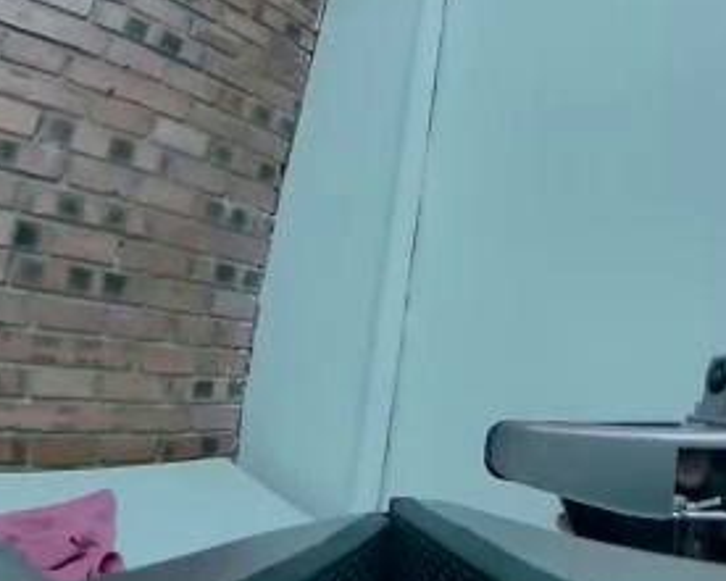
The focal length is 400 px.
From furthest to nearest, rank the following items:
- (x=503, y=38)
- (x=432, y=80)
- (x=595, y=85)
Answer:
(x=432, y=80) > (x=503, y=38) > (x=595, y=85)

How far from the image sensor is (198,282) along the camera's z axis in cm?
76.4

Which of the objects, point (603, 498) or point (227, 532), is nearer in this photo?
point (603, 498)

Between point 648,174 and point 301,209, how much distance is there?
24.38 inches

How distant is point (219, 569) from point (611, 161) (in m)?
0.516

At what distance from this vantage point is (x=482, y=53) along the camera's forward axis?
0.566m

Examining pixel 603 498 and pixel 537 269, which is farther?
pixel 537 269

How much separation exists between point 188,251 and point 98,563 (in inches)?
22.11

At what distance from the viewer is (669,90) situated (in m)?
0.374

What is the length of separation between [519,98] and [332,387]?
52.6 centimetres

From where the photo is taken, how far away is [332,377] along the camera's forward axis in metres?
0.645

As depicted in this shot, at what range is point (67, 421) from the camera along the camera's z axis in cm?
59.0

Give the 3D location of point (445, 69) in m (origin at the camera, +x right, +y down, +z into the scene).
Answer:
(0.134, -0.368, 0.609)

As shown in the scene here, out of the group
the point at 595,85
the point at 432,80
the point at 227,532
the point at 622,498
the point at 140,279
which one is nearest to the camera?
the point at 622,498

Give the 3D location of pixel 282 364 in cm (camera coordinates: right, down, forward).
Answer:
(-15.6, 14.2, 75.2)

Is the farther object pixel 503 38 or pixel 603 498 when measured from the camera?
pixel 503 38

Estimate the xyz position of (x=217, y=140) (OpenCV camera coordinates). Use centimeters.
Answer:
(-29.9, -31.0, 77.4)

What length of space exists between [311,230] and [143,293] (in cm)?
33.9

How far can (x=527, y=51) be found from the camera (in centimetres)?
51.4

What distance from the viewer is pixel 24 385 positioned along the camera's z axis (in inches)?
21.36

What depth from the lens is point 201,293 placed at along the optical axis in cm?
76.8

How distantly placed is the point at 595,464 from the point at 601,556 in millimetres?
72

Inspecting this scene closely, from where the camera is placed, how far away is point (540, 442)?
0.143 metres
